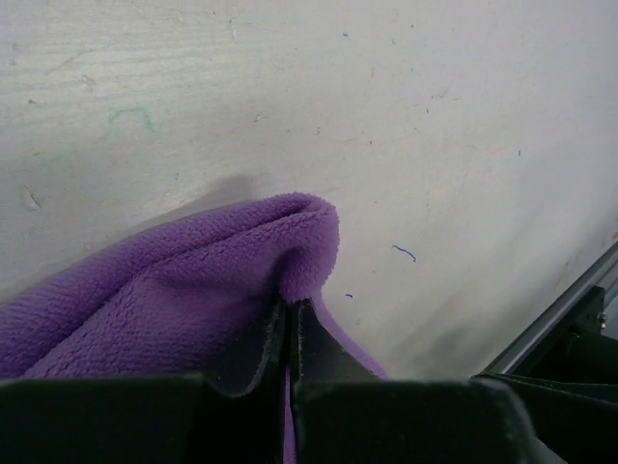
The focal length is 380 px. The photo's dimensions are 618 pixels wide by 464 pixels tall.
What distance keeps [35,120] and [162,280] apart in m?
0.059

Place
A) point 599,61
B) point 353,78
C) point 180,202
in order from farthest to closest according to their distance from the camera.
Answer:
point 599,61 > point 353,78 > point 180,202

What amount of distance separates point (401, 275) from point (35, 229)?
0.170m

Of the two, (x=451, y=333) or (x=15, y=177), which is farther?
(x=451, y=333)

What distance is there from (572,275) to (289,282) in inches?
14.86

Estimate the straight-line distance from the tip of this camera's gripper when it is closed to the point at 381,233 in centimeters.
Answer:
7.1

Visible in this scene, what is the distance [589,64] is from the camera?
1.052ft

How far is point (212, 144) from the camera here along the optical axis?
5.33 inches

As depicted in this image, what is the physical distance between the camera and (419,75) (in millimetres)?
195

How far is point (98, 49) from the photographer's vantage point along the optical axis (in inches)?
4.31

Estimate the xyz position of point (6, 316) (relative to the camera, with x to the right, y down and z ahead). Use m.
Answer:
(-0.089, 0.023, 0.107)

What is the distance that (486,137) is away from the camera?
0.798ft

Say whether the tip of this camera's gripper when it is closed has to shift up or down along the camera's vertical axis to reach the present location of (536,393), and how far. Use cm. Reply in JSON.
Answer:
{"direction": "down", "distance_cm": 5.8}

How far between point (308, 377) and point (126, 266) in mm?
80

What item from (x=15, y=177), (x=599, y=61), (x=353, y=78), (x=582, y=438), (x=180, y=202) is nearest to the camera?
(x=15, y=177)

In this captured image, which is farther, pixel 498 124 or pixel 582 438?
pixel 498 124

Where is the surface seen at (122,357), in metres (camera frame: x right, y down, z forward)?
(-0.063, 0.040, 0.122)

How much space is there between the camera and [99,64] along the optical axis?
0.111m

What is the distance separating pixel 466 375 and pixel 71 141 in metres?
0.291

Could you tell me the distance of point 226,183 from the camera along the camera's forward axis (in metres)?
0.141

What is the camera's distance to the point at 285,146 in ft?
0.504

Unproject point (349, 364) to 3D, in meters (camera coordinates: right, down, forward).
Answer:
(0.007, 0.027, 0.079)

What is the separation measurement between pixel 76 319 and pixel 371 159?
0.453 ft

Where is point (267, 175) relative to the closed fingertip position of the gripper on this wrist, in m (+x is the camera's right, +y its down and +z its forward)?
(-0.011, -0.048, 0.003)

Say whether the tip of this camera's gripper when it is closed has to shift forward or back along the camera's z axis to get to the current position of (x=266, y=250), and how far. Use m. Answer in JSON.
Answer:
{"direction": "back", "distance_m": 0.018}

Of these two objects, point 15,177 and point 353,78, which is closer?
point 15,177

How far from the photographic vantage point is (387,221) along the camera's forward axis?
199mm
